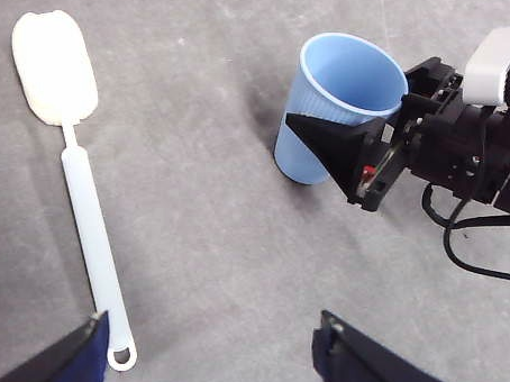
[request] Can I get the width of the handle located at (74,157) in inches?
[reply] 0.7 inches
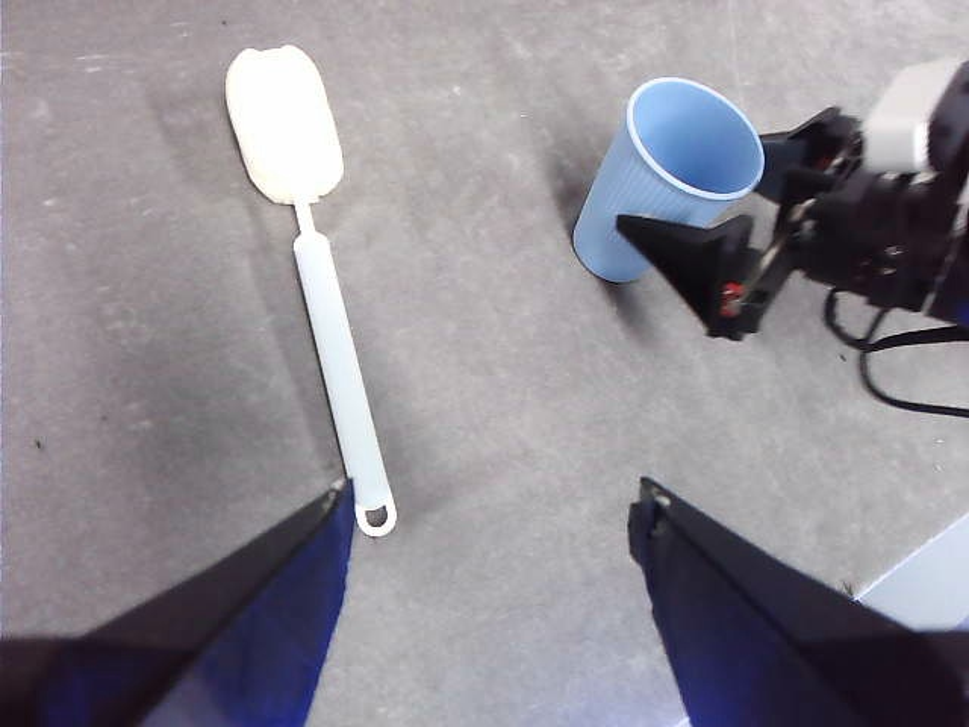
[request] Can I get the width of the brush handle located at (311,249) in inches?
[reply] 0.7 inches
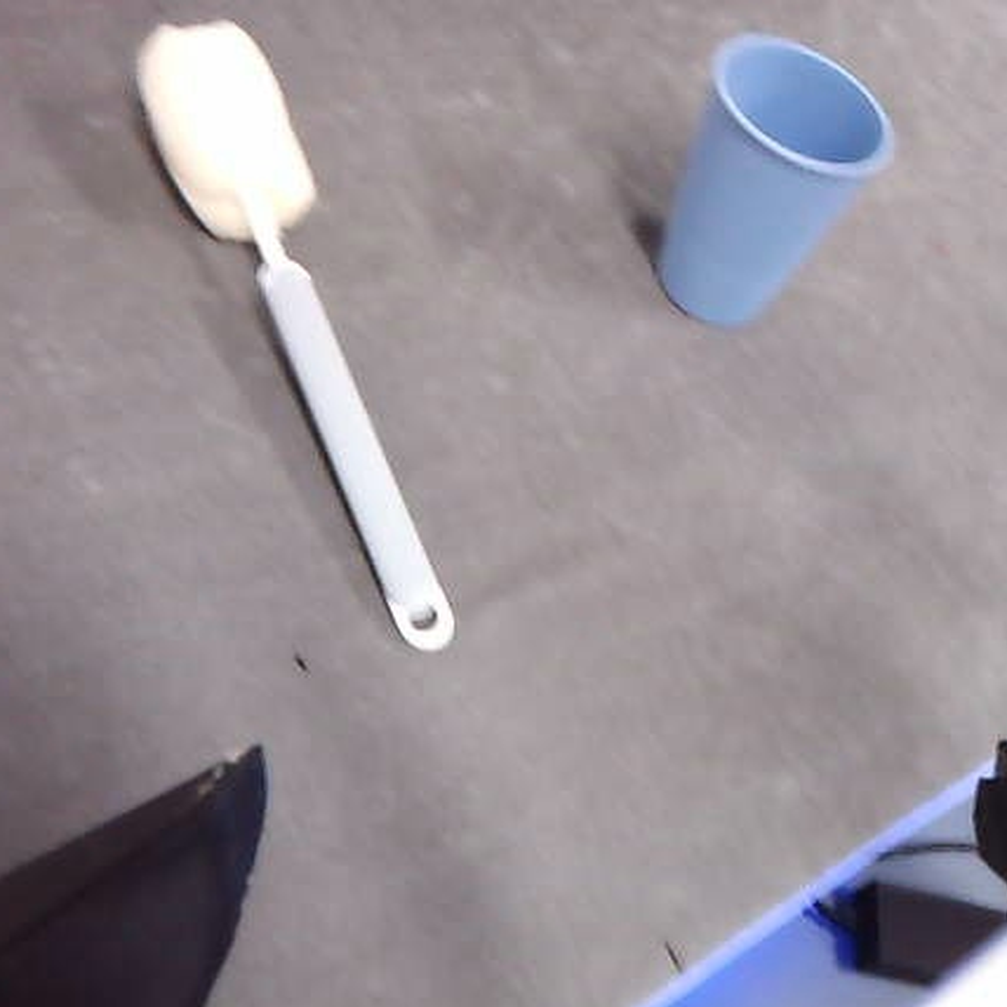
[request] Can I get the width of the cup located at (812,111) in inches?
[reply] 2.8 inches
